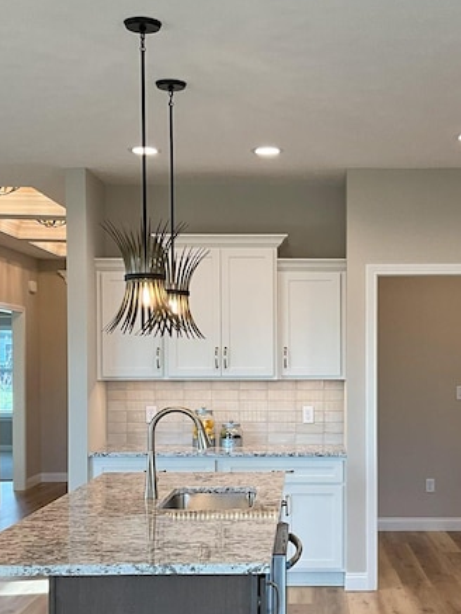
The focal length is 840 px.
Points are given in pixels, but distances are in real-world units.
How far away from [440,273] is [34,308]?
6.33m

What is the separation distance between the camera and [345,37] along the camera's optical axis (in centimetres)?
330

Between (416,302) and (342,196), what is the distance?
1.61 m

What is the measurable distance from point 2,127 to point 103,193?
55.8 inches

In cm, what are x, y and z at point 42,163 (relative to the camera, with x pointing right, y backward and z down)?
(-117, -555, -89)

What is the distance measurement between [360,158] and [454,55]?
1.73m

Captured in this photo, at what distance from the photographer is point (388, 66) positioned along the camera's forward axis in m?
3.62

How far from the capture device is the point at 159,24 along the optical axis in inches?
127

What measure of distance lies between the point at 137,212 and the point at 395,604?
3.18 metres

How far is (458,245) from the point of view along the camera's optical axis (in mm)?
5389

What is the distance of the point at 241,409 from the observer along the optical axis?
5936 millimetres

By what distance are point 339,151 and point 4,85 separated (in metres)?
1.94

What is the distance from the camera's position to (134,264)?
121 inches

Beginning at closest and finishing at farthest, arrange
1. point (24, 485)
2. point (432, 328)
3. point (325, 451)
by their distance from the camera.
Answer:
1. point (325, 451)
2. point (432, 328)
3. point (24, 485)

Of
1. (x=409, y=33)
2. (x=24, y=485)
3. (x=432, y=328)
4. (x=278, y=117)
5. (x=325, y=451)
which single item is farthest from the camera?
(x=24, y=485)

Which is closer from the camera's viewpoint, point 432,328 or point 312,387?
point 312,387

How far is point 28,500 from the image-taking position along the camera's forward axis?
9199 mm

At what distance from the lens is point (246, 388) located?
594 centimetres

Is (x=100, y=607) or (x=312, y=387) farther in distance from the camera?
(x=312, y=387)

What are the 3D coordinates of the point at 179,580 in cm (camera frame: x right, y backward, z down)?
(-15, -244, 81)

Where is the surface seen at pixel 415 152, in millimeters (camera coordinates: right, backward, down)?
(1102, -5027, -915)

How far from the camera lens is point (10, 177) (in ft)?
19.4
